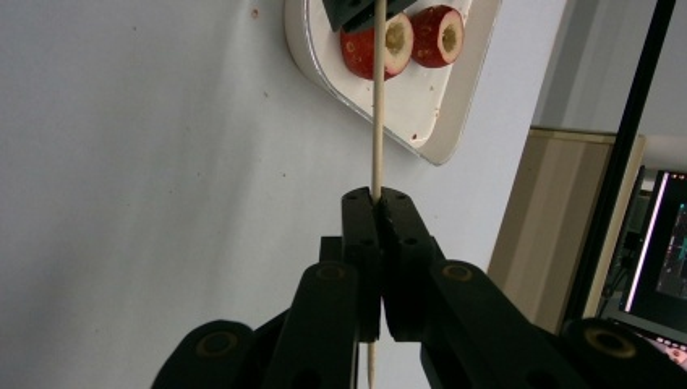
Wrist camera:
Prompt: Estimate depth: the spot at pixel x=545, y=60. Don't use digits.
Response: Forty-three centimetres

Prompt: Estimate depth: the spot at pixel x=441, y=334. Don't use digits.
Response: Seven centimetres

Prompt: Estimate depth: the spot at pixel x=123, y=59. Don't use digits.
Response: Nine centimetres

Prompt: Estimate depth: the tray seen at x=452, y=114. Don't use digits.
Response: Twenty-three centimetres

